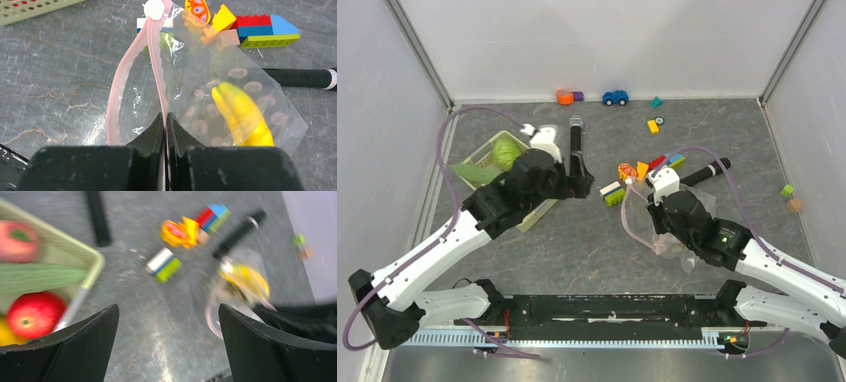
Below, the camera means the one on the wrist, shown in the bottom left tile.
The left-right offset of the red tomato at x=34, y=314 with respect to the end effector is 0.202 metres to the left.
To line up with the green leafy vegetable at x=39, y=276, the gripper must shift left.
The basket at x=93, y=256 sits 0.214 metres from the gripper's fingertips.
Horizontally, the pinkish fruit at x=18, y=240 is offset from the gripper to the left.
